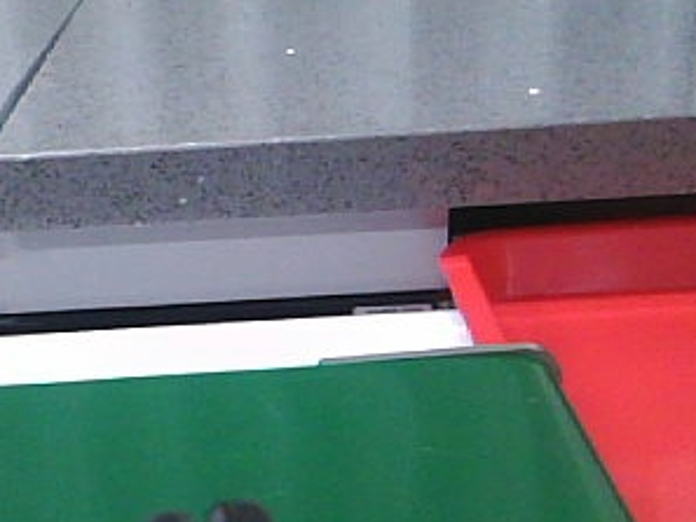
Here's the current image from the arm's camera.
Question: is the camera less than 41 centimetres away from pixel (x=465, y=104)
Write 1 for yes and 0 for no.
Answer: 0

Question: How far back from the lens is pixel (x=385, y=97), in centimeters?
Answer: 57.9 centimetres

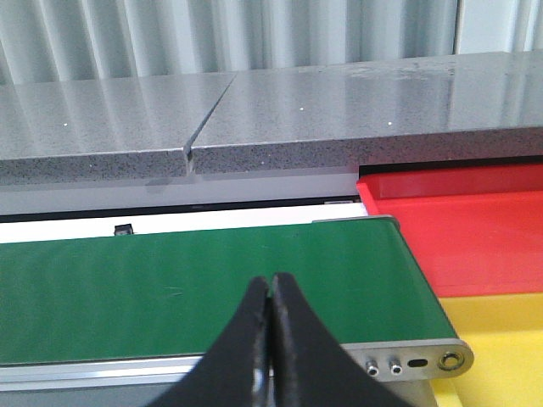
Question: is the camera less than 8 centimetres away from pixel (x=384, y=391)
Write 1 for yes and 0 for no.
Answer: 1

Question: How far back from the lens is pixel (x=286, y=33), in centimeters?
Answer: 105.1 centimetres

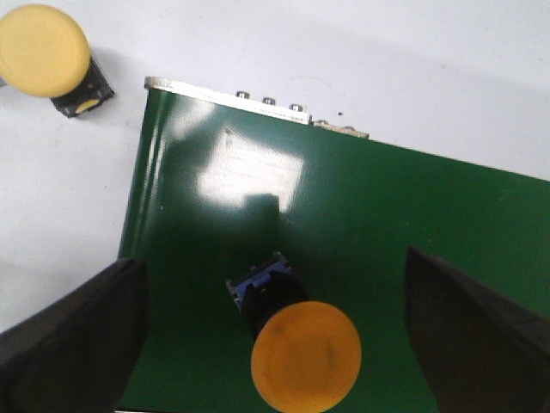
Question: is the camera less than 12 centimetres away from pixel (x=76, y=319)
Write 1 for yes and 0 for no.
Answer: 1

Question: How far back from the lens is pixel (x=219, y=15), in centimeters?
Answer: 26.5 centimetres

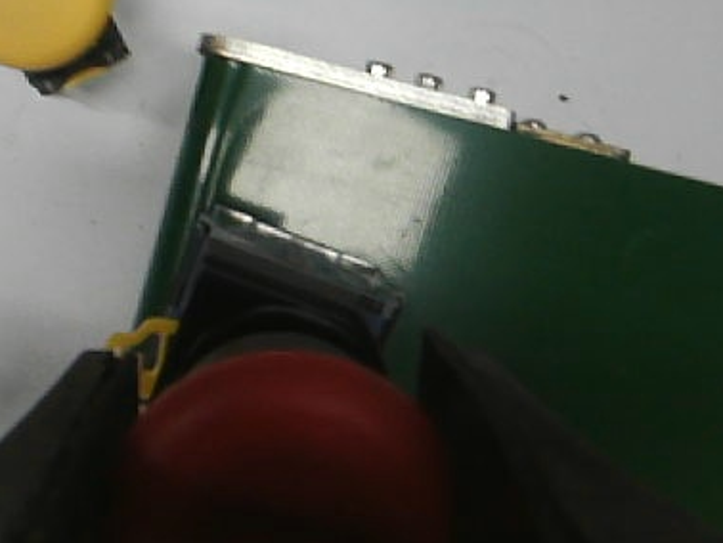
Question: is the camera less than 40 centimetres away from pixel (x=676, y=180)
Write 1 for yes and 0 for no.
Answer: 1

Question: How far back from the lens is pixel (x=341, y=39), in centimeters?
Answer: 29.7 centimetres

